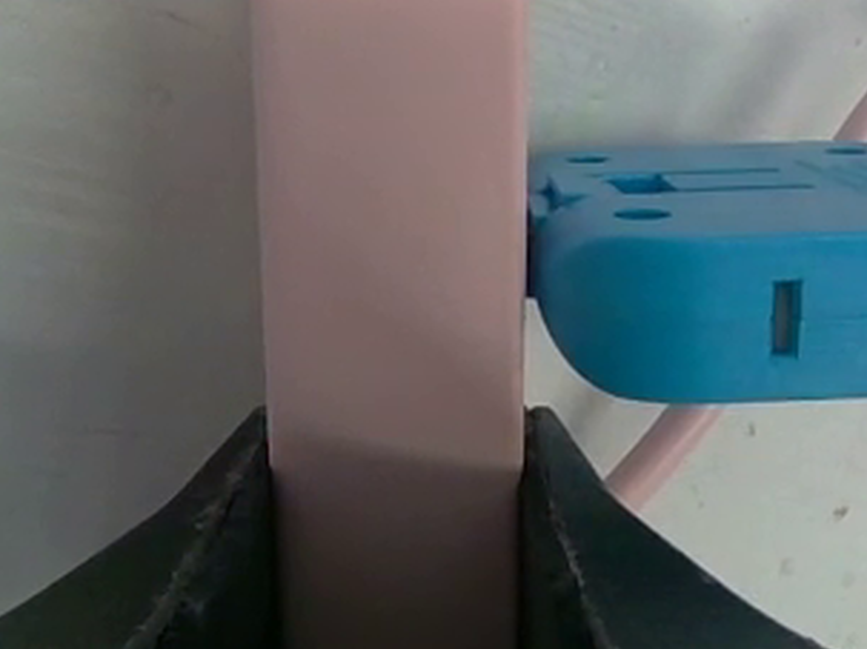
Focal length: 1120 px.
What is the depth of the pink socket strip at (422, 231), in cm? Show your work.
Real span ≈ 2.5 cm
Edges: (261, 231), (522, 231)
Apparent span = 522 − 261 = 261 px
Distance from the camera = focal length × real span / apparent span = 1120 × 2.5 / 261 = 10.7 cm
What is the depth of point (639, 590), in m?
0.087
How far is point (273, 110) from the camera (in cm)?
10.6
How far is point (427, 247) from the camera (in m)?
0.109
